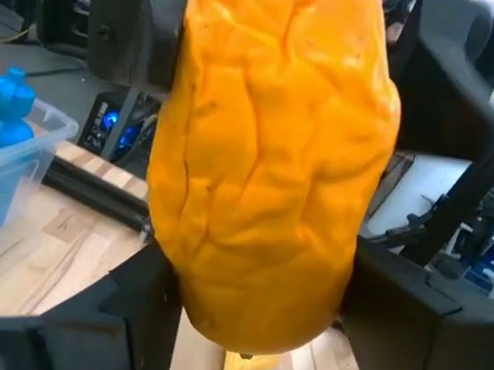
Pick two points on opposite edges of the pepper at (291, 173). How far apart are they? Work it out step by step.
True size ~ 5.0 cm
Edge pixels: (152, 145), (374, 191)
Apparent size = sqrt((374 - 152)**2 + (191 - 145)**2) = 227 px
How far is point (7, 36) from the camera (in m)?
3.85
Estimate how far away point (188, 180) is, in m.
0.08
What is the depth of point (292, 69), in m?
0.07
